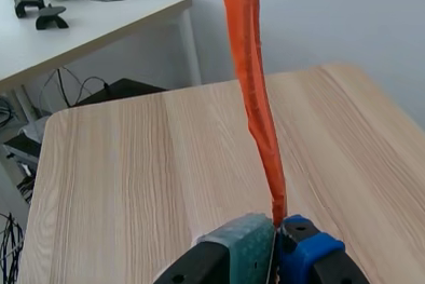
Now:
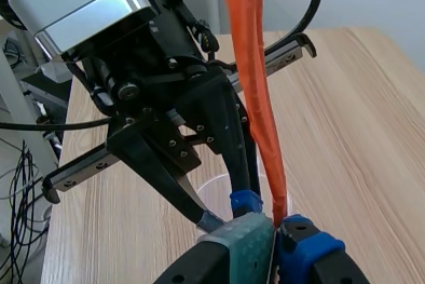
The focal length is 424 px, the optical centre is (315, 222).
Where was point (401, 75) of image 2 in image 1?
[377, 112]
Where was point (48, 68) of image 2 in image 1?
[29, 129]
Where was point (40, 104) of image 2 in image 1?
[24, 165]
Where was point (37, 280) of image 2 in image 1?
out of view
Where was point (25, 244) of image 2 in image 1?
out of view
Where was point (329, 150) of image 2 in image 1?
[303, 204]
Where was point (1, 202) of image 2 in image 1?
out of view
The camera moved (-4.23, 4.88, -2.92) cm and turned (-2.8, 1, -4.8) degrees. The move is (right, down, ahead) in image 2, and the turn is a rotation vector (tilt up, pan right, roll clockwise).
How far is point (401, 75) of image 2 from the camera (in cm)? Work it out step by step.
In image 1: (377, 112)
Lens distortion: small
Corrected for the turn = (377, 112) rotated by (2.8, -1, 4.8) degrees = (380, 95)
Parallax in x = 380 - 401 = -21 px
Pixels from centre = 380 - 315 = 65 px
Depth = (focal length × move right - pixels from centre × move ahead) / parallax = (424 × (-4.23) - 65 × (-2.92)) / (-21) = (-1793.52 - (-189.8)) / (-21) = -1603.72 / (-21) = 76.4 cm
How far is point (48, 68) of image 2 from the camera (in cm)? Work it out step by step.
In image 1: (29, 129)
Lens distortion: too large to triangulate
Depth ≈ 118.3 cm
